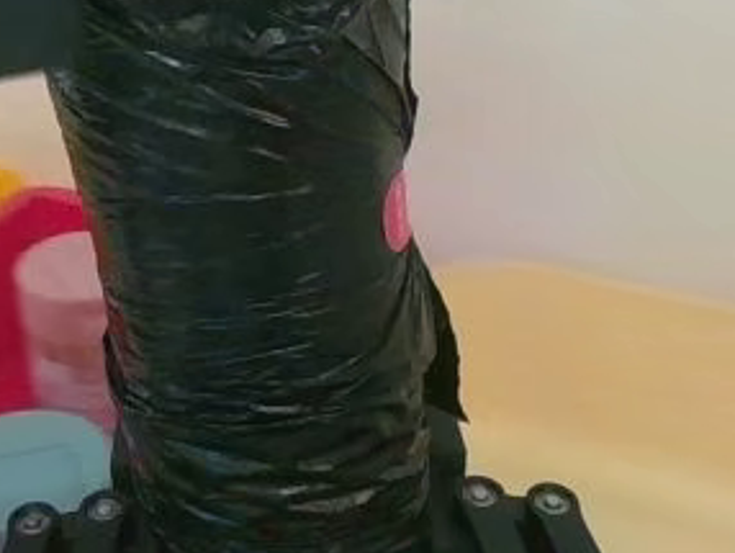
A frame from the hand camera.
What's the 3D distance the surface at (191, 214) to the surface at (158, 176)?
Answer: About 0.006 m.
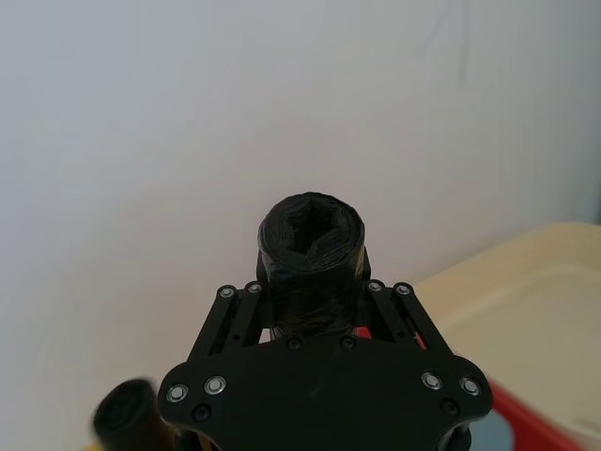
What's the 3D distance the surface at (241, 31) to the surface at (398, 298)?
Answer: About 0.300 m.
